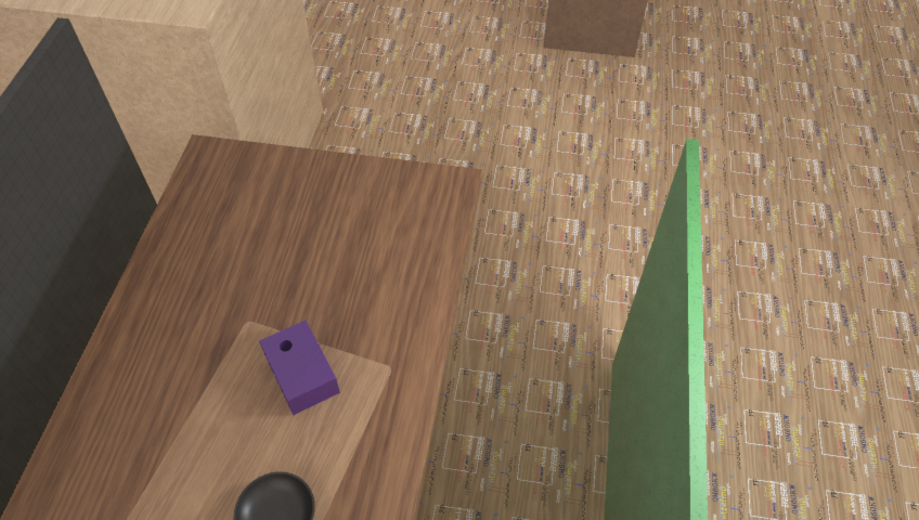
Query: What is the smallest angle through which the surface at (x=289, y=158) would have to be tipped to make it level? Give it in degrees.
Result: 0
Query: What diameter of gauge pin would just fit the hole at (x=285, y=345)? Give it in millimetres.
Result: 19
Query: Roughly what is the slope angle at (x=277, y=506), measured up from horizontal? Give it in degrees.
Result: 0
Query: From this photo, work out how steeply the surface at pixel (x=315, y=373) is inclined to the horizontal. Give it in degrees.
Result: 0
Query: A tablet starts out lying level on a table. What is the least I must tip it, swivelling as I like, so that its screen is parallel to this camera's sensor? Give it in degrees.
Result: 36
